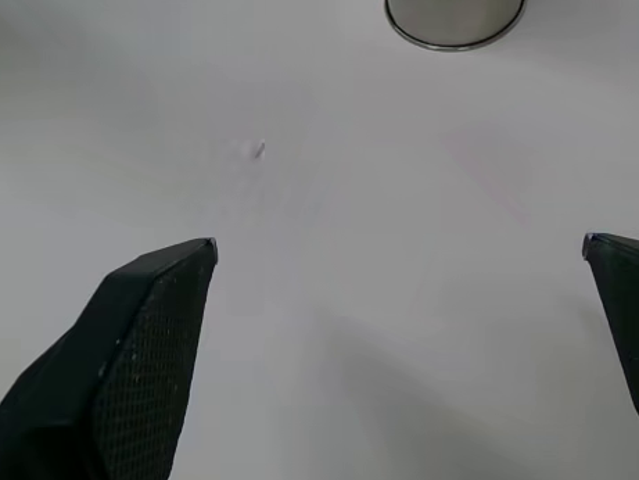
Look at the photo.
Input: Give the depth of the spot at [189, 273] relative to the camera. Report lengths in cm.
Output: 8.9 cm
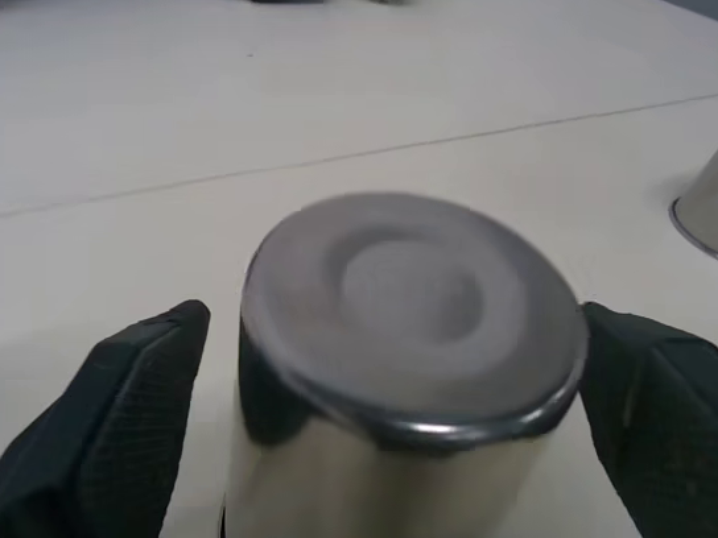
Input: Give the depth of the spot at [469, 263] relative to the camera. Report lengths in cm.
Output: 8.1 cm
